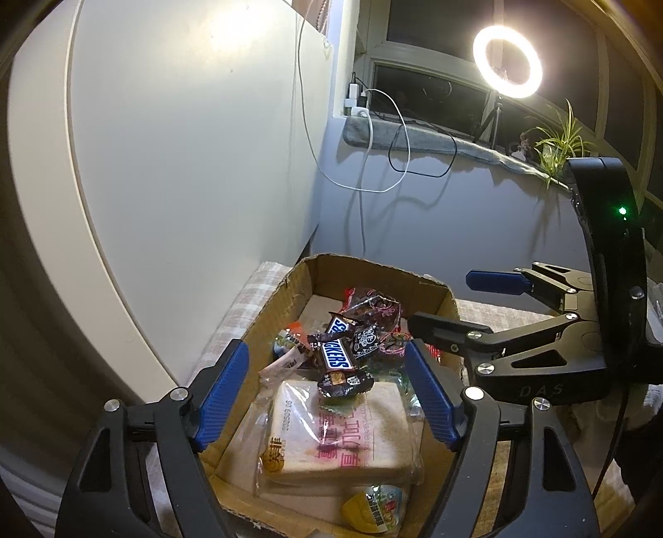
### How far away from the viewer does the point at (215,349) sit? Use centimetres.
24.6 cm.

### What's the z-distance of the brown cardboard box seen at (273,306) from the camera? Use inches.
It's roughly 9.1 in from the lens.

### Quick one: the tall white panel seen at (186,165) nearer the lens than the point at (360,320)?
Yes.

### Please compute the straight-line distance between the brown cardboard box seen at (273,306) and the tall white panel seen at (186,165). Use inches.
The distance is about 5.8 in.

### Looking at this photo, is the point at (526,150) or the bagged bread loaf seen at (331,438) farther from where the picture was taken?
the point at (526,150)

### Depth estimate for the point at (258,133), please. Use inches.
I'd estimate 10.7 in.

